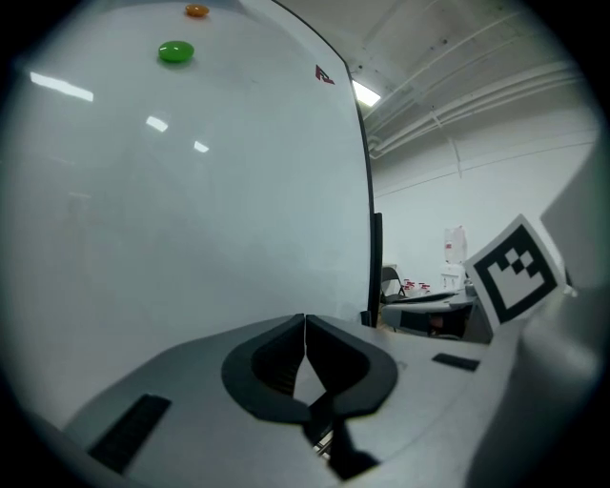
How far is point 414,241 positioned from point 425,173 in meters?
1.245

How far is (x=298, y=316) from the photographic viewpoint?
100 mm

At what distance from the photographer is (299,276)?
5.34 inches

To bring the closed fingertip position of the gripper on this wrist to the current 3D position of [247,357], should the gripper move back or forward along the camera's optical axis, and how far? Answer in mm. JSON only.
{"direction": "back", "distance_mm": 58}

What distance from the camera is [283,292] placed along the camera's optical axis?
12.2cm

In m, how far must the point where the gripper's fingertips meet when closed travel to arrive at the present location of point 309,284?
0.037

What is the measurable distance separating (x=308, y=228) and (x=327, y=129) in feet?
0.513

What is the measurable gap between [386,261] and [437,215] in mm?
1340

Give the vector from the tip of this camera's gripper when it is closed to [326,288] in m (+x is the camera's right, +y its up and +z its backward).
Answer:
(0.017, 0.000, -0.057)

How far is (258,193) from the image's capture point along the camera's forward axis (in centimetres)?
10.4

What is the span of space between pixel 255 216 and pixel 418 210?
116.15 inches

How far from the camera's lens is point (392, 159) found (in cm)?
262.4

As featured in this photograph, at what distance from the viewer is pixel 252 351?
5.7 centimetres

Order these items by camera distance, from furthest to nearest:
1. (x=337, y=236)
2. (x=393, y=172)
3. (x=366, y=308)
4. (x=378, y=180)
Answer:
(x=378, y=180), (x=393, y=172), (x=366, y=308), (x=337, y=236)

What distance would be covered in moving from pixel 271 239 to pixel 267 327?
6.4 cm

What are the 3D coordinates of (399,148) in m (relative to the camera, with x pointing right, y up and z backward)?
(2.012, 2.047, -2.400)

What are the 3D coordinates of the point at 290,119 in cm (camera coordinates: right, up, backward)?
(-1.6, 13.4, -12.5)

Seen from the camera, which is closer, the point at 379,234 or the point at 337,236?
the point at 337,236

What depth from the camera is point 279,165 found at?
118mm

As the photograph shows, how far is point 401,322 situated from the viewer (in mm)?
133

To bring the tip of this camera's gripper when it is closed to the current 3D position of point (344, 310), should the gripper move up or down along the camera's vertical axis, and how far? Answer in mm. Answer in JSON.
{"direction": "down", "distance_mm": 47}

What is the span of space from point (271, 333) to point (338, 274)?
0.129m

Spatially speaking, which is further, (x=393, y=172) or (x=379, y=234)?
(x=393, y=172)

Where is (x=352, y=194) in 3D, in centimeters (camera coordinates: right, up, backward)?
(7.6, 8.0, -21.9)

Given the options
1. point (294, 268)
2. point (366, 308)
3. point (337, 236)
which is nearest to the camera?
point (294, 268)

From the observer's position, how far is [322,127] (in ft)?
0.546

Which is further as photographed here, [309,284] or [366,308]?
[366,308]
